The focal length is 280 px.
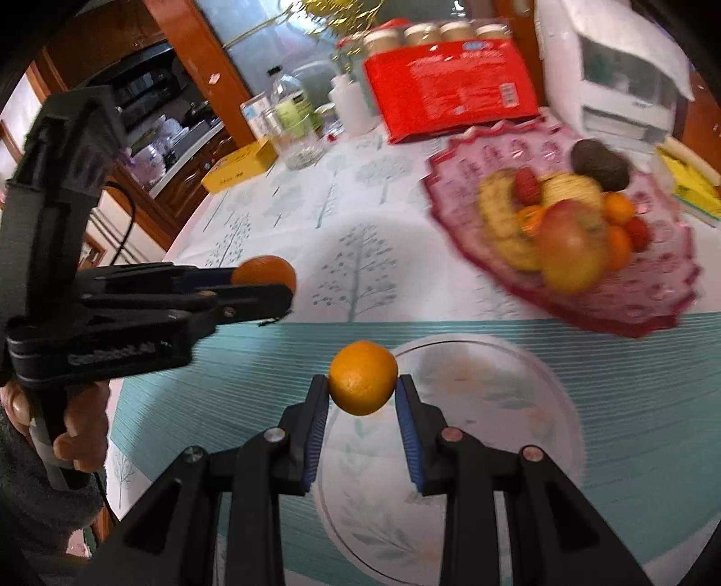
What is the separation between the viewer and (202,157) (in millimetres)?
1227

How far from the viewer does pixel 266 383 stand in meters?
0.242

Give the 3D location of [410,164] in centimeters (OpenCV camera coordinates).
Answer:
(7.0, -20.8, 35.1)

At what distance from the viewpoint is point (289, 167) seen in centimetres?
44.7

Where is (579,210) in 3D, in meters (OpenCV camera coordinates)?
(0.143, -0.066, 0.130)

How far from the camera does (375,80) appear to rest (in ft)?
1.023

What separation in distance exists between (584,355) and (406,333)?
0.152 m

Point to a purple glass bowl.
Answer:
(473,149)

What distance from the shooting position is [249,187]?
48.9 centimetres

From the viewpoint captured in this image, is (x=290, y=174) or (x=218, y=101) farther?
(x=218, y=101)

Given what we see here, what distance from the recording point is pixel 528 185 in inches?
7.42

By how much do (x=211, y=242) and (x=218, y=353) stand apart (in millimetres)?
239

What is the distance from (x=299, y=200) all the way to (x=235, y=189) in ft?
0.796

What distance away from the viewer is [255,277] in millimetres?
140

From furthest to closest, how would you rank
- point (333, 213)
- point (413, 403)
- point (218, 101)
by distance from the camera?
1. point (218, 101)
2. point (333, 213)
3. point (413, 403)

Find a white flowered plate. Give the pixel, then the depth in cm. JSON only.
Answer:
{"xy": [496, 406], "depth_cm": 17.2}

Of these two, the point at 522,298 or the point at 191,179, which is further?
the point at 191,179

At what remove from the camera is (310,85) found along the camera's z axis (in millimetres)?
425

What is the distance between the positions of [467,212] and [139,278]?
25.4cm

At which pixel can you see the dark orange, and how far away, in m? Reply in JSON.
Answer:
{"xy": [264, 272], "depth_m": 0.145}
